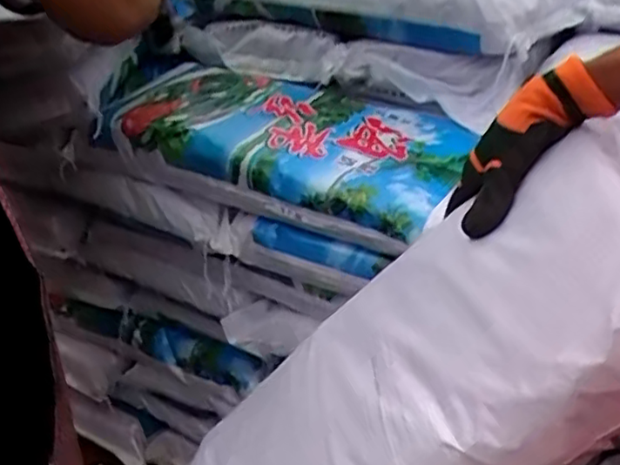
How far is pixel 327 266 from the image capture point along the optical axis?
0.755m

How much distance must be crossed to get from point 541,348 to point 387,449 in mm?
131

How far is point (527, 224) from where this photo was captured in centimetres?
48.9

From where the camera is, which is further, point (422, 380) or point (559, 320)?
point (422, 380)

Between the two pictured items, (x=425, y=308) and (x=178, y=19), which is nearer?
(x=425, y=308)

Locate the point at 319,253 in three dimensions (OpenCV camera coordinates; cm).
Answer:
(1.1, 2.5, 75.9)

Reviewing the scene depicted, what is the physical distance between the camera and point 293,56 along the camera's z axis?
0.943 m

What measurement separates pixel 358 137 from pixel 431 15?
6.85 inches

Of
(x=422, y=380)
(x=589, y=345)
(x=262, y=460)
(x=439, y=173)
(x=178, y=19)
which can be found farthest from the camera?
(x=178, y=19)

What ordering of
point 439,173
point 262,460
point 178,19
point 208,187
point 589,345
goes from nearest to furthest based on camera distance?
1. point 589,345
2. point 262,460
3. point 439,173
4. point 208,187
5. point 178,19

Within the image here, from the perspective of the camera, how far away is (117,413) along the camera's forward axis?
3.783 ft

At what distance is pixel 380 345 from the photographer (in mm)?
528

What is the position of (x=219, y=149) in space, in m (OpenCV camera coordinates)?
(-0.108, -0.099, 0.781)

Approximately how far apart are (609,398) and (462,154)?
0.436 metres

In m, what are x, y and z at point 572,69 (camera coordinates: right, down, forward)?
(0.203, -0.126, 0.506)

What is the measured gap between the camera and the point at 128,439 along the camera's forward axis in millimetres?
1188

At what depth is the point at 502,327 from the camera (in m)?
0.440

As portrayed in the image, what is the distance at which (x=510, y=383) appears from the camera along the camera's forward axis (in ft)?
1.350

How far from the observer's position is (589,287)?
40.4cm

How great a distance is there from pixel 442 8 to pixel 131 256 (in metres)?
0.583

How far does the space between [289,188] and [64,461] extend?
0.561 m

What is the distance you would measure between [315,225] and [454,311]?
28.5 centimetres
